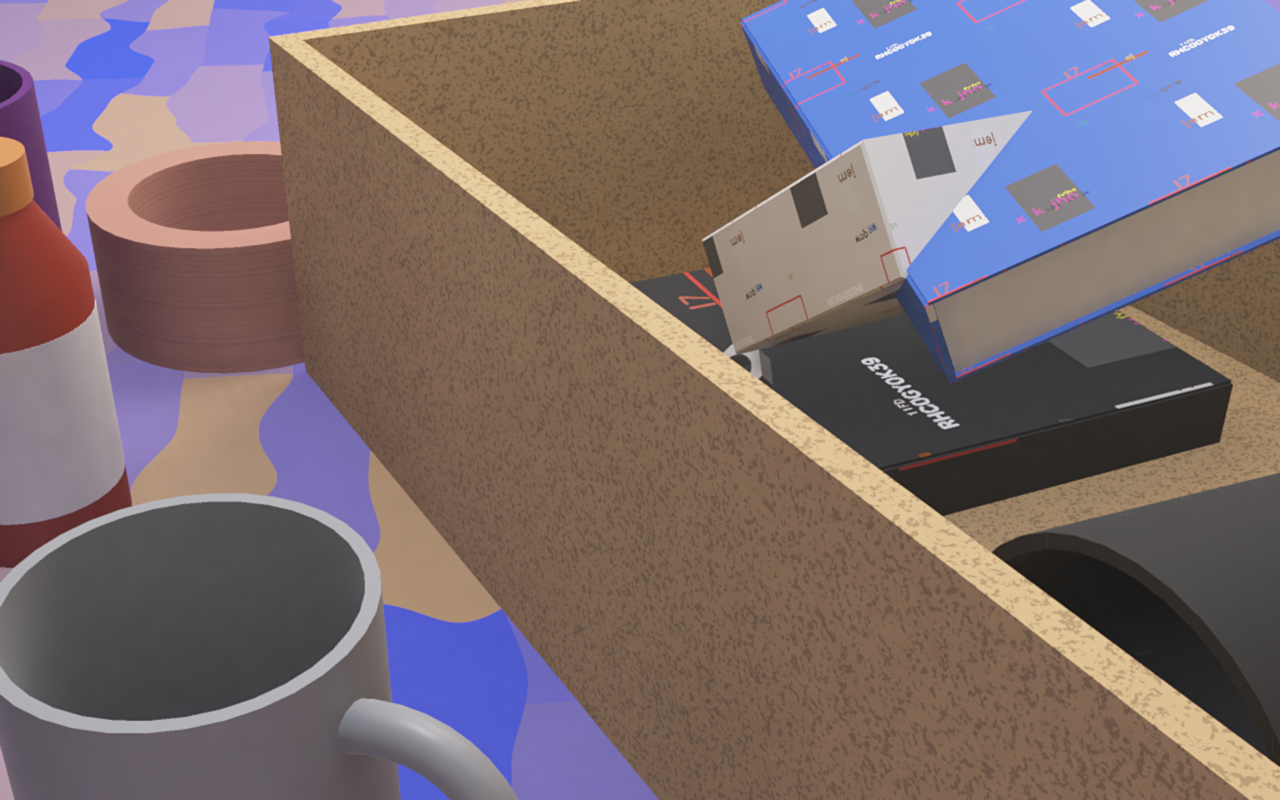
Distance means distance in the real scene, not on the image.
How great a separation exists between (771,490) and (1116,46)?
0.689 feet

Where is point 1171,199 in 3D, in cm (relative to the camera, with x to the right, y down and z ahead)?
(12.9, -4.9, 36.9)

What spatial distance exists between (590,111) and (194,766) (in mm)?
336

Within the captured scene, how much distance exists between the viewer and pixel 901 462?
17.39 inches

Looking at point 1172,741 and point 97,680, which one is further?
point 97,680

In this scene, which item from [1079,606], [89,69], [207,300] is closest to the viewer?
[1079,606]

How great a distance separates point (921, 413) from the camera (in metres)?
0.466

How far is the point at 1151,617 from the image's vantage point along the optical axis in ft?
1.030

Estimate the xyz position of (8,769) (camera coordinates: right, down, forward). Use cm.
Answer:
(-11.4, 6.7, 27.4)

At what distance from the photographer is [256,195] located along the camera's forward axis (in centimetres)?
60.0

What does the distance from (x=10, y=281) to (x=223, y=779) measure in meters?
0.194

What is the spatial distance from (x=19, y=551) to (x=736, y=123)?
11.74 inches

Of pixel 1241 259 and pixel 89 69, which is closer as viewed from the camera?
pixel 1241 259

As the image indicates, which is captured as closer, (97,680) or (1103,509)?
(97,680)

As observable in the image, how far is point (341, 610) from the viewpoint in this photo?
0.313 meters

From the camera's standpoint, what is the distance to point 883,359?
0.497 metres

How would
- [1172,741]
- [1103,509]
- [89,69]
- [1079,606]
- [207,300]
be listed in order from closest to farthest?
[1172,741], [1079,606], [1103,509], [207,300], [89,69]

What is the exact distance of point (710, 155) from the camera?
1.901 feet

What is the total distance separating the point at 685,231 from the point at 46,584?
1.108 ft

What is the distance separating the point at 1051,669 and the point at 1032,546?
51 mm

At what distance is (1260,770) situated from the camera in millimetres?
198

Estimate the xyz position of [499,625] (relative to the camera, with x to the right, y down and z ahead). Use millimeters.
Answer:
(-38, 61, 415)

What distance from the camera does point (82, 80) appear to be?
2.692ft
